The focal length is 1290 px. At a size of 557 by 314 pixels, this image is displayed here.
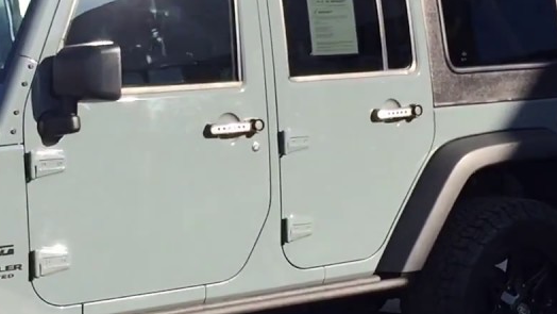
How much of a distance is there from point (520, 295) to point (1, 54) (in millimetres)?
2585

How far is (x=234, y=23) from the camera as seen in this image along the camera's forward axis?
494 centimetres

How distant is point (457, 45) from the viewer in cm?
566

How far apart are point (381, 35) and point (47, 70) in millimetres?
1579

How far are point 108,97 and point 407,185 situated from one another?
158 centimetres

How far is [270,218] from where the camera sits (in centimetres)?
497

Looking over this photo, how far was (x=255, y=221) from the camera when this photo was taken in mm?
4929

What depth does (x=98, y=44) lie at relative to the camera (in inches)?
169

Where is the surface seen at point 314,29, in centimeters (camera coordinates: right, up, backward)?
(14, 51, -519)

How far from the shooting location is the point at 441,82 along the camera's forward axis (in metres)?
5.54

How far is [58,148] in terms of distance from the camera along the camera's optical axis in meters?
4.44

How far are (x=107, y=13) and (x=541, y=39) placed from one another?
228 cm

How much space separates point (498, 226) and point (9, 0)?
2285mm

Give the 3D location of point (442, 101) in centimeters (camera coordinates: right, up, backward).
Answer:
(70, 24, -554)

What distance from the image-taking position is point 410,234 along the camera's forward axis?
5342 mm

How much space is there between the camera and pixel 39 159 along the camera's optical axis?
4.40 m

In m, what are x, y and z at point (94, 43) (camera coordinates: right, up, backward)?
(-0.62, 0.39, -4.36)

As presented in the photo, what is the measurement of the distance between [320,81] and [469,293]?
44.1 inches
